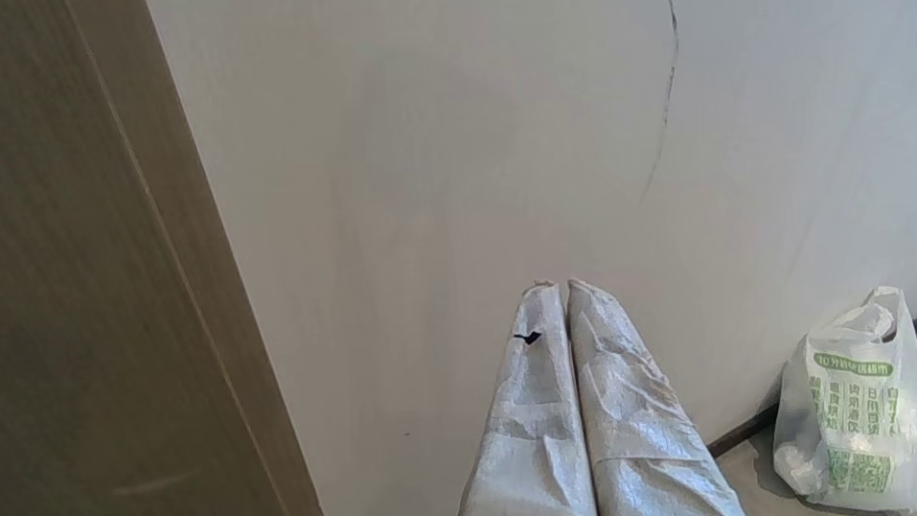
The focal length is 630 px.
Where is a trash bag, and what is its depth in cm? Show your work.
Location: (856, 411)
Edge pixels: (841, 314), (860, 510)
Apparent span = sqrt((860 - 841)^2 + (510 - 314)^2) = 197 px
Actual span: about 31.6 cm
Distance = focal length * actual span / apparent span = 630 * 31.6 / 197 = 101.1 cm
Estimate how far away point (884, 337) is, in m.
1.016
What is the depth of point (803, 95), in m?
0.599
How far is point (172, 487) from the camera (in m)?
0.239
